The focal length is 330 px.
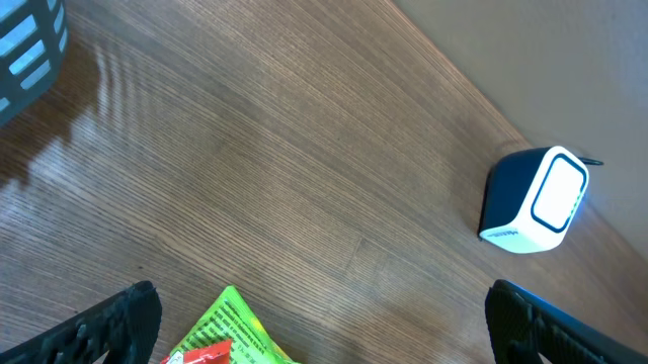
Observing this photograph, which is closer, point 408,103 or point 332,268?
point 332,268

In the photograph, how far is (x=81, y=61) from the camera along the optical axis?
245 millimetres

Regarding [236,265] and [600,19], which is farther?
[600,19]

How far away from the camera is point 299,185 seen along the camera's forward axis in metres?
0.31

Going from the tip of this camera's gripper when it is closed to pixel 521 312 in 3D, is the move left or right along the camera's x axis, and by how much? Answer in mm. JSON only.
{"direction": "right", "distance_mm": 48}

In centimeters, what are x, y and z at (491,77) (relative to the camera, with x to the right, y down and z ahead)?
(22.7, -14.5, 44.6)

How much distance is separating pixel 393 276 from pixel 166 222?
0.23 meters

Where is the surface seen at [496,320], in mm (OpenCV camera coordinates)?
(47, 38, 89)

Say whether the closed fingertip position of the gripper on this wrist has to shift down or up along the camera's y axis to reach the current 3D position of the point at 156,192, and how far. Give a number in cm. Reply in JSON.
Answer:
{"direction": "up", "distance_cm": 2.7}

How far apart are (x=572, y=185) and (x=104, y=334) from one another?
1.522 ft

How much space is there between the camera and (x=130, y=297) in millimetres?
82

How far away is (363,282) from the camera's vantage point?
328 millimetres

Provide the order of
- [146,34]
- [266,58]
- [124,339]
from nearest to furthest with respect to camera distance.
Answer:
[124,339] → [146,34] → [266,58]

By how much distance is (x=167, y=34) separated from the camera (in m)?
0.28

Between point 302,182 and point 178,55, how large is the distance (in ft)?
0.51

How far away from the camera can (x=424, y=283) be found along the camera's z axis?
0.36 m

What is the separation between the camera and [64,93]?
237 millimetres

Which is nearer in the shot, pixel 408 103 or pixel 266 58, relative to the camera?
pixel 266 58

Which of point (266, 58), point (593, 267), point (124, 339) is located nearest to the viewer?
point (124, 339)

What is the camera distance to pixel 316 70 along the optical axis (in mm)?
343

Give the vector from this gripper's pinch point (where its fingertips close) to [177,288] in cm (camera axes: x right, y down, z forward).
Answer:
(-11.2, 4.7, 15.5)

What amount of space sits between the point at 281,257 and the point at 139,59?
20.3 centimetres

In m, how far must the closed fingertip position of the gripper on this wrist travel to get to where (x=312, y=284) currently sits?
0.21

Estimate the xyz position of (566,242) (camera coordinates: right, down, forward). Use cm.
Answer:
(37.5, 9.2, 50.7)

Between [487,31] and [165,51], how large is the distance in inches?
14.22

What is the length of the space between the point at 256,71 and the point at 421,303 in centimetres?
29.6

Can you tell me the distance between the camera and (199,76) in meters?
0.29
